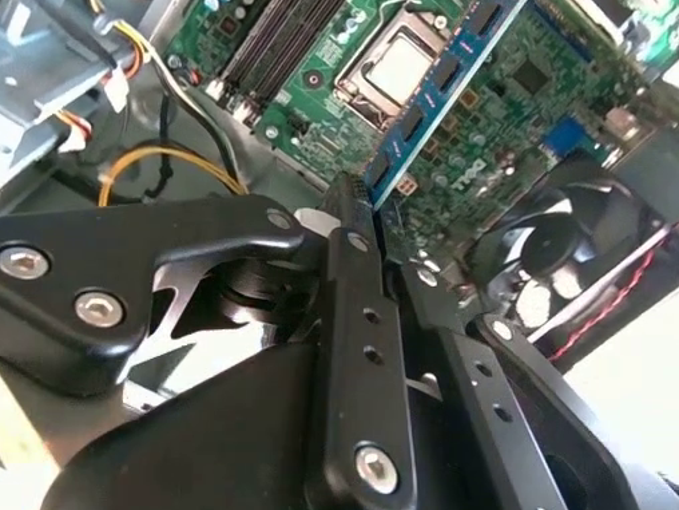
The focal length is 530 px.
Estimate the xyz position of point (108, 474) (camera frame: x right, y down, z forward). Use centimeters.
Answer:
(-2.5, 2.4, 5.8)

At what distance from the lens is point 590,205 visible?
271mm

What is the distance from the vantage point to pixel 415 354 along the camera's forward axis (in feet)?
0.356

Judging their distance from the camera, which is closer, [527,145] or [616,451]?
[616,451]

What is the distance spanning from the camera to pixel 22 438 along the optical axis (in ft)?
0.222

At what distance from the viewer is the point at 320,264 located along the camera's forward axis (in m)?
0.120

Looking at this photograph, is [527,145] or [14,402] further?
[527,145]

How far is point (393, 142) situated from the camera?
16.7cm

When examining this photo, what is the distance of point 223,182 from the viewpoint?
338 mm

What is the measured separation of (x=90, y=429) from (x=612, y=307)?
8.86 inches

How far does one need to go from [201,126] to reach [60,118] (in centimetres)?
9.9

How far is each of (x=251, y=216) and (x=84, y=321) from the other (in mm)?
48

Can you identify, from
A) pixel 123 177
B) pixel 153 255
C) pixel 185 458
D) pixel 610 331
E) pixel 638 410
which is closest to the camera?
pixel 185 458

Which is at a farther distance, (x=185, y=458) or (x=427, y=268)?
(x=427, y=268)

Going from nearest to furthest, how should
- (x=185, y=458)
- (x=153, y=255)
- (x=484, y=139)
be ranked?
(x=185, y=458)
(x=153, y=255)
(x=484, y=139)

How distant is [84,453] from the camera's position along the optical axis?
60 mm

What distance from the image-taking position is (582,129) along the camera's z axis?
0.335 m

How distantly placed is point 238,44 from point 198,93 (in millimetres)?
41

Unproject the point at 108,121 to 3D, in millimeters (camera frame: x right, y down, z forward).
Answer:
(-152, -88, 341)

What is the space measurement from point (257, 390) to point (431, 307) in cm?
5.1

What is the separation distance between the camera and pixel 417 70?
0.317 m

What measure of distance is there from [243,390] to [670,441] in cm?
57.3

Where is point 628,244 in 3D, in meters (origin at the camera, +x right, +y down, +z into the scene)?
(0.125, -0.005, 0.233)
